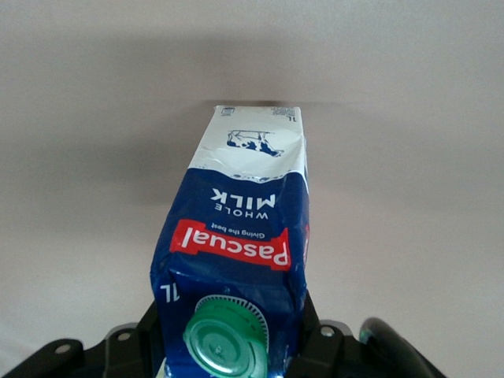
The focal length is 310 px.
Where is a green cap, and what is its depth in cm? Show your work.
Position in the image: (224, 338)
Opposite edges: (183, 338), (265, 338)
Apparent size = 265 − 183 = 82 px
True size ≈ 3.1 cm
Distance from the camera = focal length × true size / apparent size = 310 × 3.1 / 82 = 11.7 cm
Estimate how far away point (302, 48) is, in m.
0.281
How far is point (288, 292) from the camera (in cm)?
11.2
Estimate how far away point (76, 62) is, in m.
0.297
